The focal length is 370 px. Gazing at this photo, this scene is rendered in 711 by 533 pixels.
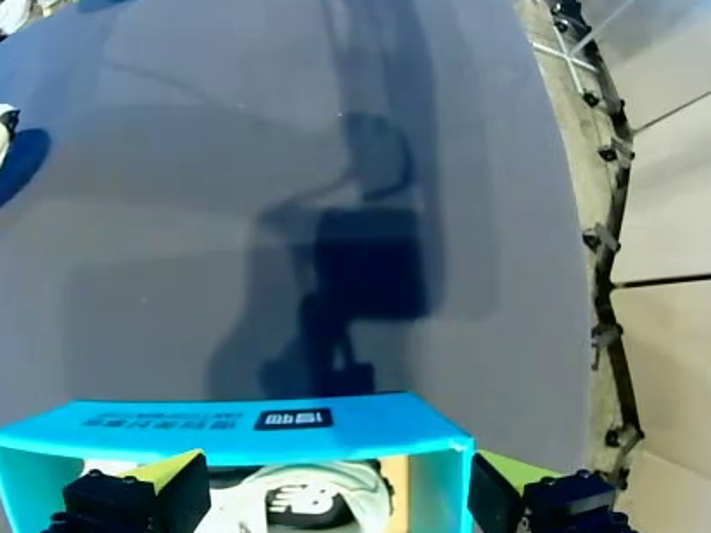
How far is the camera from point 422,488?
274 mm

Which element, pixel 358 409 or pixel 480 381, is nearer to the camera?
pixel 358 409

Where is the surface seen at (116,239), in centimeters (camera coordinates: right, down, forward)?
(-24.5, -3.6, 32.2)

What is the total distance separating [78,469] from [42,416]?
9.5 cm

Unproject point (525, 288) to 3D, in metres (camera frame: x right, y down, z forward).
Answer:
(0.183, 0.019, 0.365)

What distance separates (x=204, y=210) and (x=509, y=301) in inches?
12.70

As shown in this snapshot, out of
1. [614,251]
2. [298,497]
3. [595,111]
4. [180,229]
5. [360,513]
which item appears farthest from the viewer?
[595,111]

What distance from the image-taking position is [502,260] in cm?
36.5

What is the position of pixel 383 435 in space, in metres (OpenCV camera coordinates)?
(0.018, 0.104, 0.211)

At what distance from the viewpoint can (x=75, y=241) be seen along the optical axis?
0.32 m

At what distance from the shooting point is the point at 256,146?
352 millimetres

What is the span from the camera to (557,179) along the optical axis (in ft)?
1.29

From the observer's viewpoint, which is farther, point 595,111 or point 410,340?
point 595,111

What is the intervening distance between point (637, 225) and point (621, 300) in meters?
0.30

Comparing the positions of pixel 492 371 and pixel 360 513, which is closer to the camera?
pixel 360 513

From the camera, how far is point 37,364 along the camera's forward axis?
0.944ft

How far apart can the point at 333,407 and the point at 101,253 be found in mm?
284

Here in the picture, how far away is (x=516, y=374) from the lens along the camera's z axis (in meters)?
0.35

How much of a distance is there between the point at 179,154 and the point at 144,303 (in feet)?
0.52

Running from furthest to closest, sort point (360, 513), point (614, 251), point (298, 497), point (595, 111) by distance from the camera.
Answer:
point (595, 111) → point (614, 251) → point (298, 497) → point (360, 513)

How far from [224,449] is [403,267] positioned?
0.23m

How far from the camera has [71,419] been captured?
22.2cm

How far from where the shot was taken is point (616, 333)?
1092 mm
